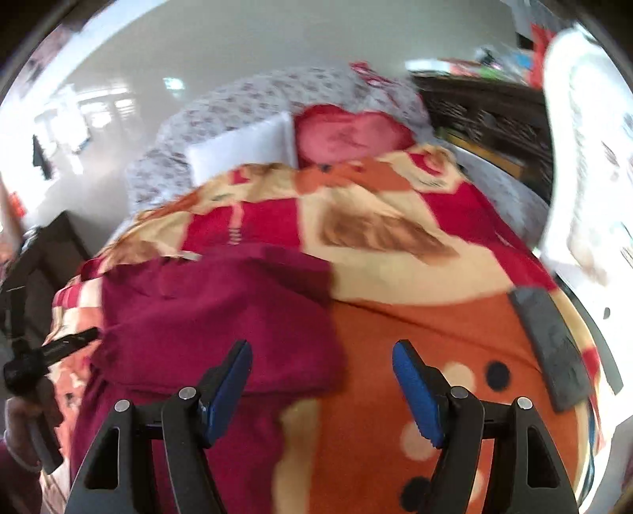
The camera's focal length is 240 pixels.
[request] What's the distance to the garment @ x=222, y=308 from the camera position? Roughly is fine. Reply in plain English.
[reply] The camera sees the garment @ x=222, y=308 at a depth of 232 mm.
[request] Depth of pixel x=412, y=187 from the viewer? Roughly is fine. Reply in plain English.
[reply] The estimated depth of pixel x=412, y=187 from the camera is 443 mm.
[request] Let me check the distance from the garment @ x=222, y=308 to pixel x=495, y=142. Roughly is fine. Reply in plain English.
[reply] The distance of the garment @ x=222, y=308 from pixel x=495, y=142 is about 1060 mm.
